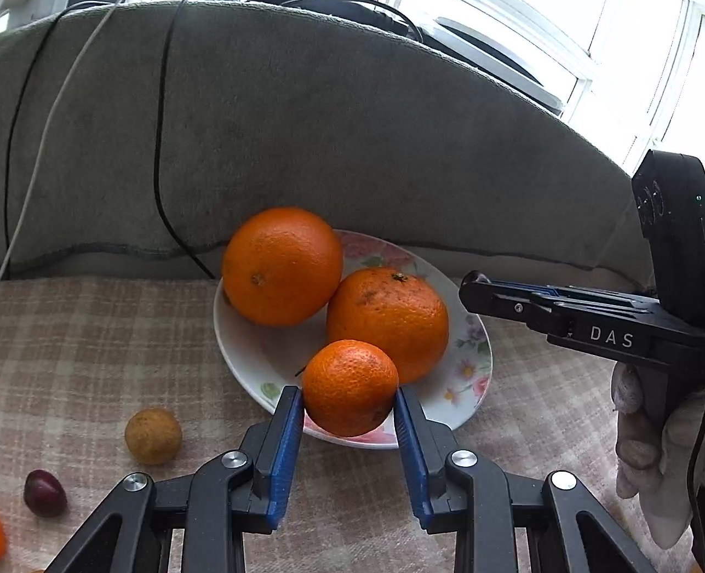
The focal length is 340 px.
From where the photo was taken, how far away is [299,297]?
163 mm

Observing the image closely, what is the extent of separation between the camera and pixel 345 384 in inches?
4.16

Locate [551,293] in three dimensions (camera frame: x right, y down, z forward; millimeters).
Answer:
(112, 2, 166)

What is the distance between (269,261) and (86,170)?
0.161 metres

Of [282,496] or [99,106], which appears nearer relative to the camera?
[282,496]

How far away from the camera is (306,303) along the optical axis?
0.167 m

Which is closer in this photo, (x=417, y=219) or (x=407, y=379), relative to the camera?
(x=407, y=379)

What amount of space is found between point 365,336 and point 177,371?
0.110 metres

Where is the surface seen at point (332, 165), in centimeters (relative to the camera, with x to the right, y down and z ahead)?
(-1.4, -8.7, 23.3)

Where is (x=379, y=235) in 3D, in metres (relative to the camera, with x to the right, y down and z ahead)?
(0.023, -0.044, 0.289)

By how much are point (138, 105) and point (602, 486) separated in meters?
0.422

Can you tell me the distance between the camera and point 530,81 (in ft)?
0.981

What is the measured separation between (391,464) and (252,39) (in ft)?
0.852

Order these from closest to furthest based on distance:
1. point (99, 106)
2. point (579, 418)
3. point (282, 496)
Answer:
point (282, 496)
point (99, 106)
point (579, 418)

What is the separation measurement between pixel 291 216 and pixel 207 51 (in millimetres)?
120

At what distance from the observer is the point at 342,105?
0.204 m

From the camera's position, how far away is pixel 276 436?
8.6 cm

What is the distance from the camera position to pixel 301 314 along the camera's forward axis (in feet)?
0.555

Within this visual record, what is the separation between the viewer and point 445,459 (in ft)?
0.249

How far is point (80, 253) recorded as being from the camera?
0.668ft

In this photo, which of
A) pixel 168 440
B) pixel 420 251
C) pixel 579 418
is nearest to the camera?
pixel 168 440

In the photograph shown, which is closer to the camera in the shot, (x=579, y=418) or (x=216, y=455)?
(x=216, y=455)

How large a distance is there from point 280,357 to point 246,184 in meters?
0.120
